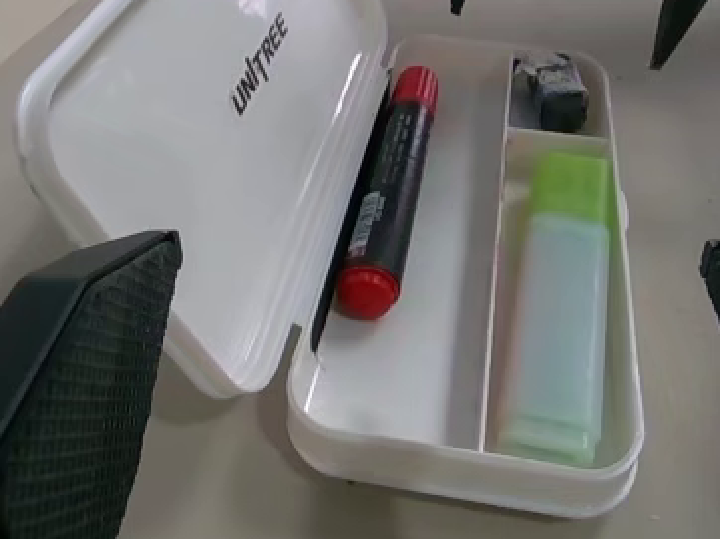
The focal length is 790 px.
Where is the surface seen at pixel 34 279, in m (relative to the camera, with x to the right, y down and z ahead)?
(-0.033, 0.001, 0.080)

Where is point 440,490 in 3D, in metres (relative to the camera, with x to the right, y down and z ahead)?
(0.018, 0.050, 0.181)

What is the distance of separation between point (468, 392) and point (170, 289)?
12.0cm

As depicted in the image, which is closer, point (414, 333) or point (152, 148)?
point (152, 148)

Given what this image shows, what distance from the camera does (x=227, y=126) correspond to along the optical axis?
20.4 centimetres

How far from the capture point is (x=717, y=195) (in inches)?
10.52

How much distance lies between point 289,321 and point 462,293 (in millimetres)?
57

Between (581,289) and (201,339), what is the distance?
0.340 feet

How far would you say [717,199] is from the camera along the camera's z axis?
0.266 meters

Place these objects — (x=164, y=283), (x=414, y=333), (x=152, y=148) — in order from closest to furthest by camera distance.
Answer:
(x=164, y=283)
(x=152, y=148)
(x=414, y=333)

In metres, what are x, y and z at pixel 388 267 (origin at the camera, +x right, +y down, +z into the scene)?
(0.008, -0.001, 0.218)

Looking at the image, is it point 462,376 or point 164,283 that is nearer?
point 164,283

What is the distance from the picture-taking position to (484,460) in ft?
0.570

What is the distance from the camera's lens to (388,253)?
8.72 inches

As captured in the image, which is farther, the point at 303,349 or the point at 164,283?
the point at 303,349

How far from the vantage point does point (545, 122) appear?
286mm

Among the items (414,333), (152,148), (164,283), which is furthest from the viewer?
(414,333)

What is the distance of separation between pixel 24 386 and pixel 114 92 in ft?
0.373

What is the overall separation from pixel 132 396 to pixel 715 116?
28.0 cm

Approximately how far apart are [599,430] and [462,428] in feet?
0.110

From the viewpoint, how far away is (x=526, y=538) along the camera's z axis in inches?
7.22

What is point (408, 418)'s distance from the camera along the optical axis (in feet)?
0.660

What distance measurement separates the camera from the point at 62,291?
0.077 meters
